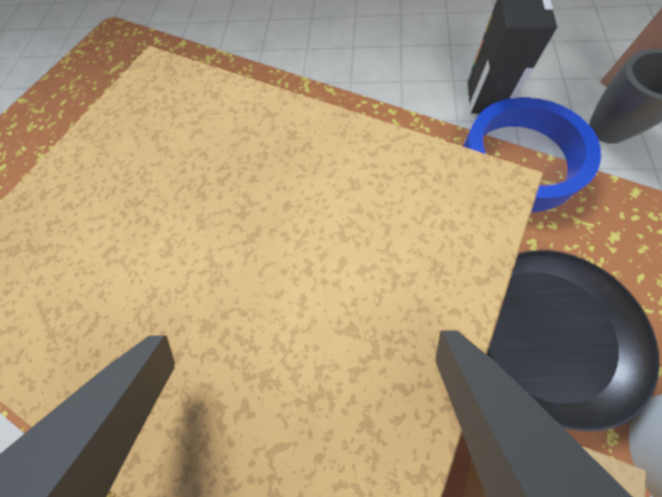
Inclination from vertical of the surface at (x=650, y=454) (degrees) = 4
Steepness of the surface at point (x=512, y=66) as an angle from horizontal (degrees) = 90
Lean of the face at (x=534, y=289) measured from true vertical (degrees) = 90
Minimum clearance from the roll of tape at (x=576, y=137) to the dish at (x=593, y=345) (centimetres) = 4
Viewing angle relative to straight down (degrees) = 21
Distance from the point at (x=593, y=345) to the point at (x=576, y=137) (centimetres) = 16
